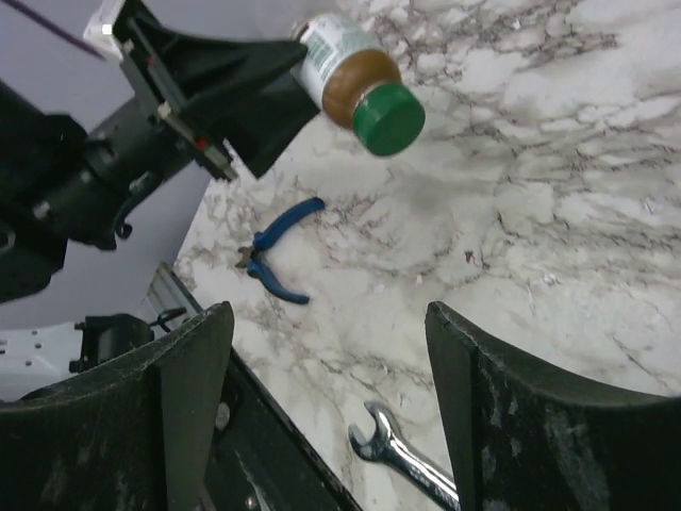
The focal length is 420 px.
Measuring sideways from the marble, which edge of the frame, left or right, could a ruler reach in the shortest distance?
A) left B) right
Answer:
B) right
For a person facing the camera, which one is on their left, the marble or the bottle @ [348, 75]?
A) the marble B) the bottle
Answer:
A) the marble
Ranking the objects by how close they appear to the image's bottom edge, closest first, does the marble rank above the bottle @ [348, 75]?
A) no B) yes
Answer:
B) yes
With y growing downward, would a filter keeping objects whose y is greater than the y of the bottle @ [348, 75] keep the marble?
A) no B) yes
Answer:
B) yes
